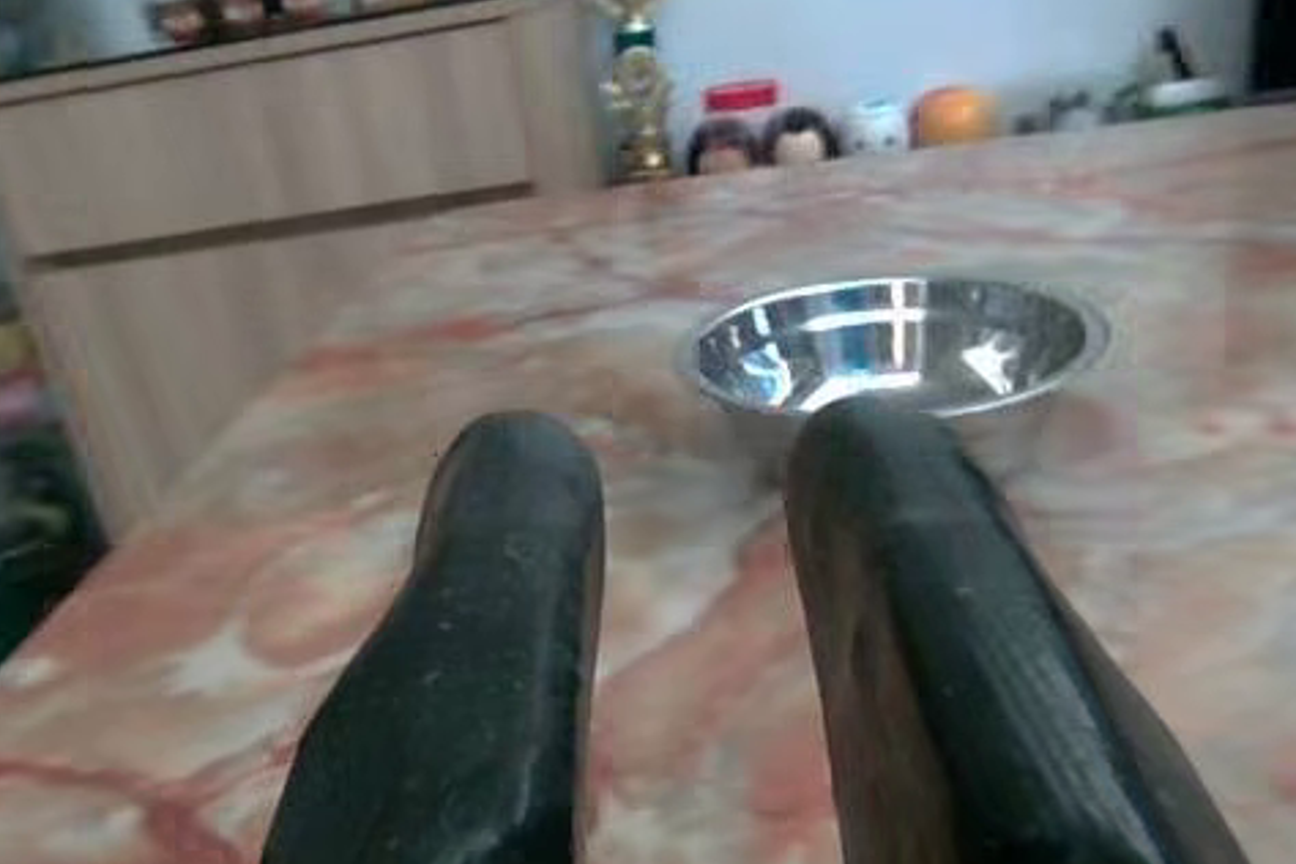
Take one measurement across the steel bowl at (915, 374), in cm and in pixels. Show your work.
True size ≈ 12.7 cm
Opposite edges: (687, 372), (1075, 377)
Apparent size = √((1075 - 687)² + (377 - 372)²) = 388 px
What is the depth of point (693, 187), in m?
0.880
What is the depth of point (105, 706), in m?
0.333
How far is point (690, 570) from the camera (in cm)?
35.0
